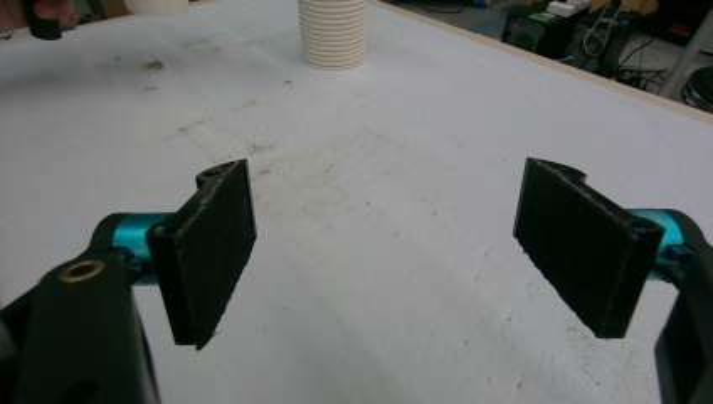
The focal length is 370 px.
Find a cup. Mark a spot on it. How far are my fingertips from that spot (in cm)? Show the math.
Where the fingertips would meet: pixel (384, 222), depth ~ 11.2 cm
Cup: pixel (333, 19), depth ~ 36.5 cm
Ahead = object depth - fingertip depth = 36.5 - 11.2 = 25.3 cm
Right of the fingertips ~ -3.1 cm
Down from the fingertips ~ -18.9 cm
Total distance = sqrt(ahead**2 + right**2 + down**2) = sqrt(25.3**2 + (-3.1)**2 + (-18.9)**2) = 31.7 cm
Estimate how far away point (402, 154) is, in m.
0.291
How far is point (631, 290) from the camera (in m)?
0.074
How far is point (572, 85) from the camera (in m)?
0.380
